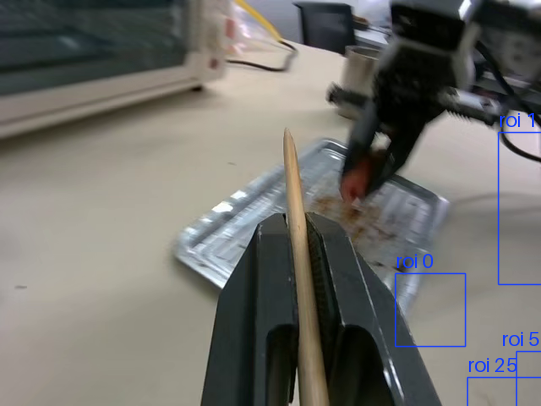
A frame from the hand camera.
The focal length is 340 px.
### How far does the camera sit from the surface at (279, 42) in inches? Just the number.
30.7

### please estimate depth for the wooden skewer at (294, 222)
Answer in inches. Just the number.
3.6

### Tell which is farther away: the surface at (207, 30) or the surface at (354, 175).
surface at (207, 30)

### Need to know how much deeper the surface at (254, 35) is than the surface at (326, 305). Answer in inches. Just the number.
25.0

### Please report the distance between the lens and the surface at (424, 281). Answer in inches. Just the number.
9.0

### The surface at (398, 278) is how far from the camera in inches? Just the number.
8.8

